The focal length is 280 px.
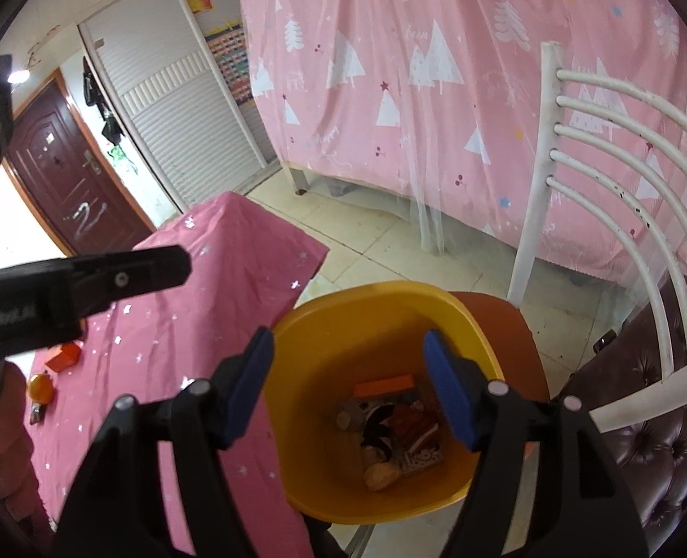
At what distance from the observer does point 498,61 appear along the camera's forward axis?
18.72 inches

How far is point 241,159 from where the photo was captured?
6.221 ft

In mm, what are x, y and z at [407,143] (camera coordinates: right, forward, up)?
(223, 862, 468)

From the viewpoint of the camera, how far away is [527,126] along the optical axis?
547mm

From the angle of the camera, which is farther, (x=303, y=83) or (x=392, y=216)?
(x=392, y=216)

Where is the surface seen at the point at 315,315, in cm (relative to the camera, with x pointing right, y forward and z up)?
(-3.0, 28.9, -3.9)

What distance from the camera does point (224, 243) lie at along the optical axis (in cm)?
23.2

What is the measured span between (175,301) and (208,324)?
53mm

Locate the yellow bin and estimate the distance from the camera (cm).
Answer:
(308, 343), 30.8 cm

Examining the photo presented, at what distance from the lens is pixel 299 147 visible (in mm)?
1322

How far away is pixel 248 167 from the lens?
197.5 cm

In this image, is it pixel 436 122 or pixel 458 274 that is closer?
pixel 436 122

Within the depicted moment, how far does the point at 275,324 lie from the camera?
0.917 ft

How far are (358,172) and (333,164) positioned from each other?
16.2 centimetres

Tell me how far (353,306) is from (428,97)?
0.77m

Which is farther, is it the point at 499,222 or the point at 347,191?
the point at 347,191

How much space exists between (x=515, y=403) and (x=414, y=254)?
3.677ft

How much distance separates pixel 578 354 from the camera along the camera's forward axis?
0.65m
